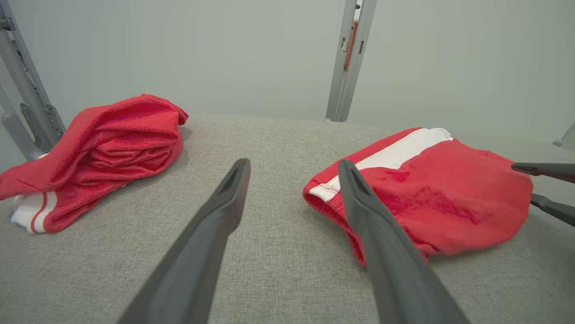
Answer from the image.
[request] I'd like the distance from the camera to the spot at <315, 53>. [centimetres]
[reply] 66.4 cm
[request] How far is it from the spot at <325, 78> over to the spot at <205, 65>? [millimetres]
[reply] 382 mm
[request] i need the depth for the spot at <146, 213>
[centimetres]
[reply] 22.3 cm
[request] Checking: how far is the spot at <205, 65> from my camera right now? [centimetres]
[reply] 68.0 cm
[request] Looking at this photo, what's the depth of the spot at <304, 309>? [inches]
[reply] 6.5 in
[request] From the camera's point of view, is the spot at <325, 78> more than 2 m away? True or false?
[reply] false
